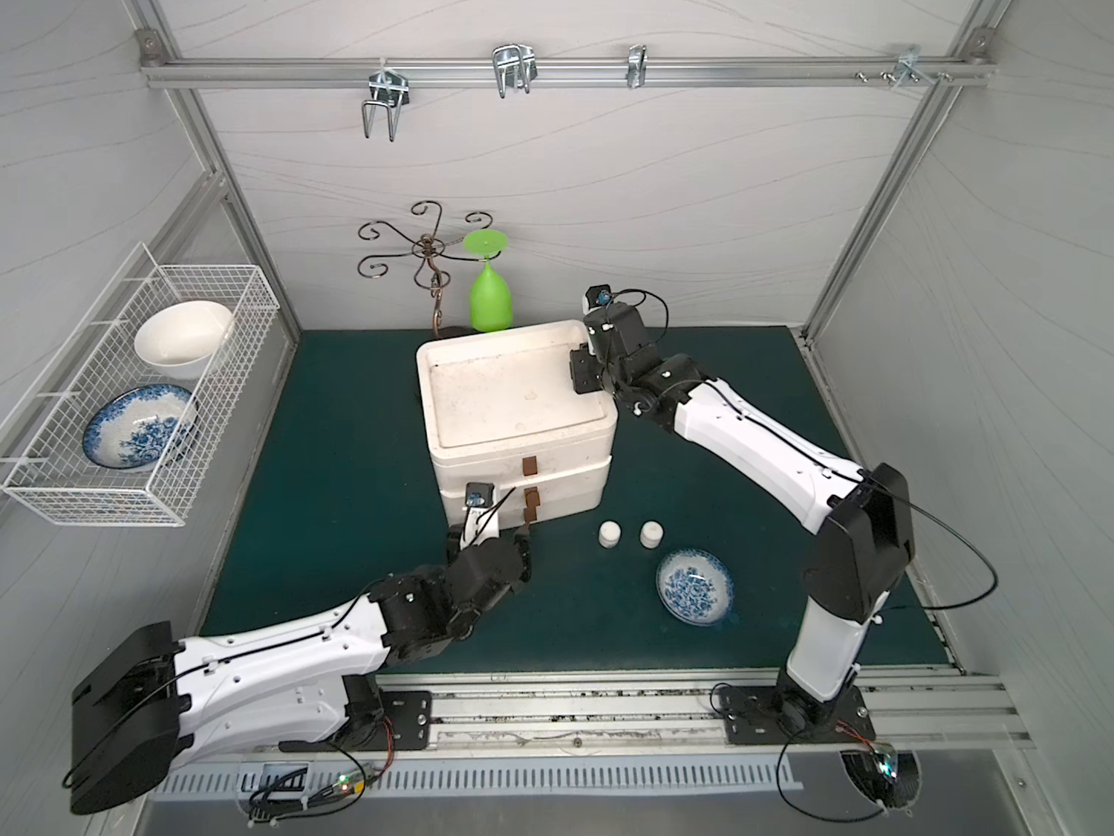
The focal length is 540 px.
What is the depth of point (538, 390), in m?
0.824
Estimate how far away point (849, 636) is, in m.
0.550
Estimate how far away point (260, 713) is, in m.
0.537
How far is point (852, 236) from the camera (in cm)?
108.3
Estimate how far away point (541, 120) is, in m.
0.920
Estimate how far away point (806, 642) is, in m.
0.611
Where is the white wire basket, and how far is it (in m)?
(128, 422), 0.654 m
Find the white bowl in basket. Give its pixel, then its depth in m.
(177, 342), 0.742 m
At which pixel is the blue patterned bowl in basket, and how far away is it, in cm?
(129, 429), 65.5 cm
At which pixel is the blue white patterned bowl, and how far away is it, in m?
(696, 589), 0.861 m
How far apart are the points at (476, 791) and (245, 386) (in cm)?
60.8
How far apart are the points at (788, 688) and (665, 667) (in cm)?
17.8
